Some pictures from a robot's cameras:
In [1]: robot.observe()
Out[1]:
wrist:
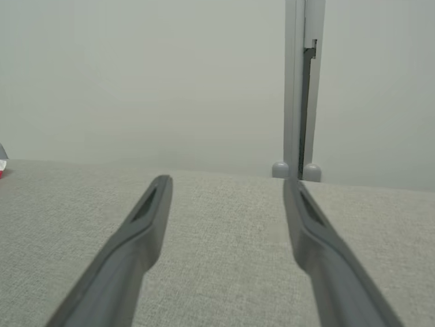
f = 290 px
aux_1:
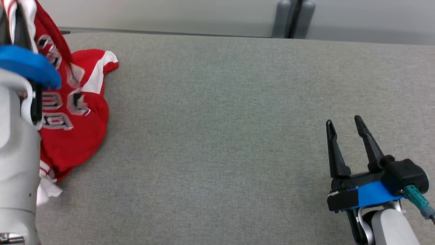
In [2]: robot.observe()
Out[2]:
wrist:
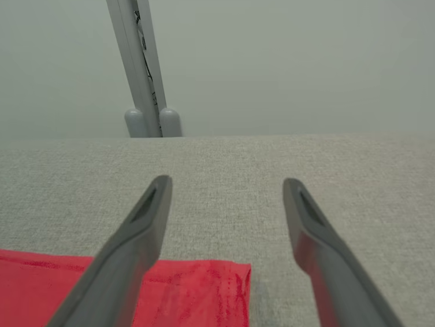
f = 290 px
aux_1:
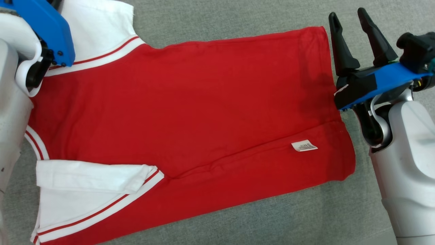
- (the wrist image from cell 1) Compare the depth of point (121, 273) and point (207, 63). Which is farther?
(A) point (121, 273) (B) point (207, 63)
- B
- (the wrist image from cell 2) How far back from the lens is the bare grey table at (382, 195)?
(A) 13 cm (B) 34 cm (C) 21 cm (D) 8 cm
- C
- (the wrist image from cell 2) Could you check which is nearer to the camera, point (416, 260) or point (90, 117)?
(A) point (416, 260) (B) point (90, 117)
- A
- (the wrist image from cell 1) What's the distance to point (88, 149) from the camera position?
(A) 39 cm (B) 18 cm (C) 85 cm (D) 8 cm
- C
